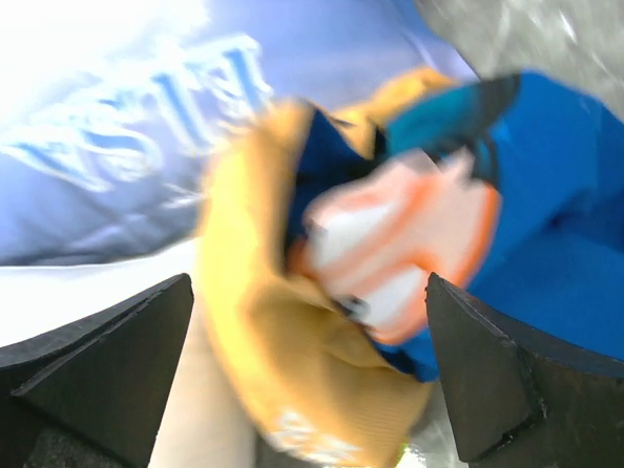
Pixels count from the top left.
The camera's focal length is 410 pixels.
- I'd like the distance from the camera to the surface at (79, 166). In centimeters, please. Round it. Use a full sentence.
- The surface at (79, 166) lies at roughly 37 cm from the camera.
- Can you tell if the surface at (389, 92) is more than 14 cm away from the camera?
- yes
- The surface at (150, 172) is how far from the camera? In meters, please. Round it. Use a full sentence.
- Along the camera's viewing axis, the surface at (150, 172) is 0.38 m out.
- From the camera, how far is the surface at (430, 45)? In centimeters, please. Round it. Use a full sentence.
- The z-distance from the camera to the surface at (430, 45) is 36 cm.
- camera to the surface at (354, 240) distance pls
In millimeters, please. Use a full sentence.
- The distance between the lens and the surface at (354, 240) is 187 mm.
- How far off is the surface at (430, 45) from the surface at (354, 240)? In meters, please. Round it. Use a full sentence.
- The Euclidean distance from the surface at (354, 240) to the surface at (430, 45) measures 0.26 m.
